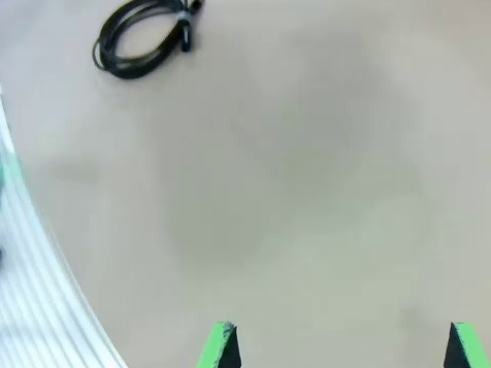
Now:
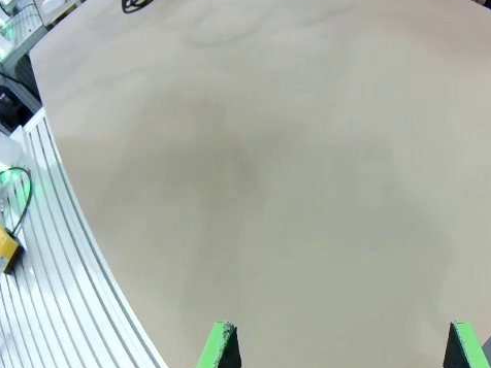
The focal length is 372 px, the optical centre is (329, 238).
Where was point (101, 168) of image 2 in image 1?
[76, 201]
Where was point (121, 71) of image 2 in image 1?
[89, 61]
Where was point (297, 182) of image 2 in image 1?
[307, 261]
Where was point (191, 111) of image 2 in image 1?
[175, 138]
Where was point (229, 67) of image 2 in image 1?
[220, 75]
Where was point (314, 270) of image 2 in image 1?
[325, 366]
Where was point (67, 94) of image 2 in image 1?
[30, 84]
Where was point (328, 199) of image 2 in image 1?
[342, 286]
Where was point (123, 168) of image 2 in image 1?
[101, 207]
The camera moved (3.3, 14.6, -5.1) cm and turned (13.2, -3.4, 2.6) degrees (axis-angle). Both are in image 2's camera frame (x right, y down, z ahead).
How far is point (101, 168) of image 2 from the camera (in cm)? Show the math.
Same point in image 1: (76, 201)
Lens distortion: too large to triangulate
Estimated depth ≈ 42.0 cm
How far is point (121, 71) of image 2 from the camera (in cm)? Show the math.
Same point in image 1: (89, 61)
Lens distortion: too large to triangulate
Estimated depth ≈ 50.6 cm
